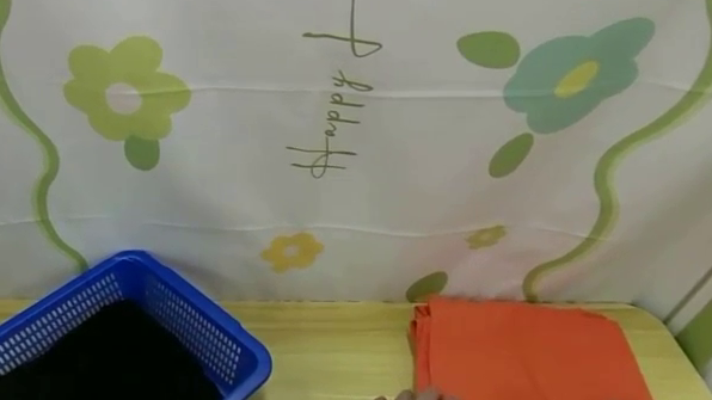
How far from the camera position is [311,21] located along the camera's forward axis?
47.3 centimetres

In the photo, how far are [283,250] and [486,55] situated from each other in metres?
0.35

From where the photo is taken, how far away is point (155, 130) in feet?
1.72

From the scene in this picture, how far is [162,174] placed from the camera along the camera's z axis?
57.4 centimetres

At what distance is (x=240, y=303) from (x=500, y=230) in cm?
35.9

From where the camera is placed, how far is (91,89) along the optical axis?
0.48 meters

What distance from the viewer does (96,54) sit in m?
0.45

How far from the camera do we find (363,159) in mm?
611

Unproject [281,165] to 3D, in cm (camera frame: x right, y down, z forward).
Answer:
(-8.0, -4.1, 60.1)

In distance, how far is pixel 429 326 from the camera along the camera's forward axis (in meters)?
0.76

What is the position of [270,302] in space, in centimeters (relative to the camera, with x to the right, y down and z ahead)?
(-12.3, 16.4, 80.0)

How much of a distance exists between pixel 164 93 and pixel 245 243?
0.26 meters

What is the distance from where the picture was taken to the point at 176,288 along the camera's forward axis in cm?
66.6

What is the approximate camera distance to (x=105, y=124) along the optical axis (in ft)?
1.68

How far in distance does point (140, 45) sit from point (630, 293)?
29.65 inches

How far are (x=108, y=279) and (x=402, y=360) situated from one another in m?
0.39

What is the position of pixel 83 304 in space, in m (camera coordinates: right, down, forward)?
(-0.340, 0.150, 0.647)
